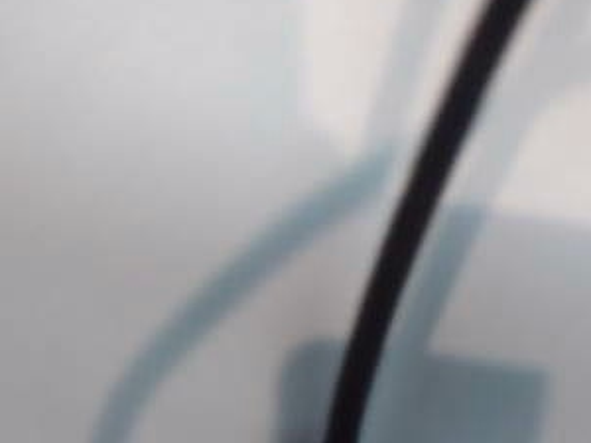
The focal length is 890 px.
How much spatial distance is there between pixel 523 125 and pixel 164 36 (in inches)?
1.46

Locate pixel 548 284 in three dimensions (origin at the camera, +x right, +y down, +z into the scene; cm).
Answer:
(2.6, 0.6, 9.1)

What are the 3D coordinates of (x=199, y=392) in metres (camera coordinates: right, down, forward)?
(-0.011, 0.020, 0.105)

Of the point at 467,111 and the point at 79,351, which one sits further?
the point at 79,351

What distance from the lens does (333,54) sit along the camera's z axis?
8.9 cm

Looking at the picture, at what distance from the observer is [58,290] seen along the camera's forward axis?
0.105 metres

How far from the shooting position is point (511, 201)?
0.089 m

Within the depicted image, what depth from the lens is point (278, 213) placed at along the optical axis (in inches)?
3.77

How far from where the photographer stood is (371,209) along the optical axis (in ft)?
0.306

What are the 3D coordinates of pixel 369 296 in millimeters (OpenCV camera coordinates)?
(8, 8, 96)

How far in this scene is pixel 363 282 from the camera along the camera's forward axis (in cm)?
9.6

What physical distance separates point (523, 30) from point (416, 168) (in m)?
0.017

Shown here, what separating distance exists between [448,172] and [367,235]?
11mm

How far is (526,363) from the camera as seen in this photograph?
9.5 cm

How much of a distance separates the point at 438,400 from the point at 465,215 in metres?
0.022

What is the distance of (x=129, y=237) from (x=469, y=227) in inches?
1.49

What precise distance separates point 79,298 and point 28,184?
0.014 m

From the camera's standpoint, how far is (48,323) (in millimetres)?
107

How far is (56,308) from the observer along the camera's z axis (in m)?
0.106
